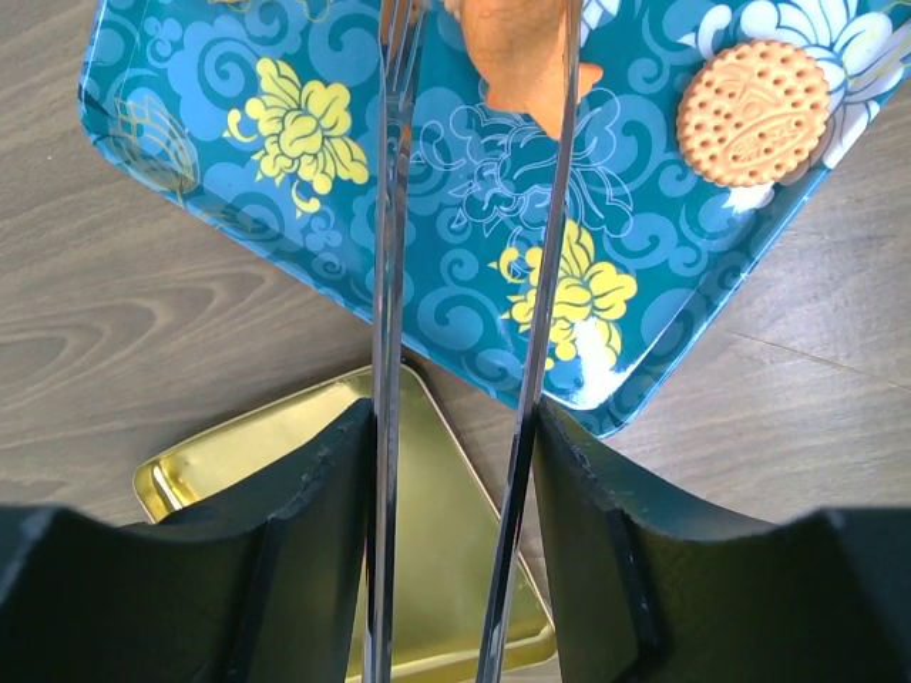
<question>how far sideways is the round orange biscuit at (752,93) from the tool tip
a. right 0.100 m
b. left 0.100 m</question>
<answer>a. right 0.100 m</answer>
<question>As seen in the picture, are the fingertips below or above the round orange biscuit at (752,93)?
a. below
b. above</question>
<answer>a. below</answer>
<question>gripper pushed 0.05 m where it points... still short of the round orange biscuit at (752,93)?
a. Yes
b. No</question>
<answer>a. Yes</answer>
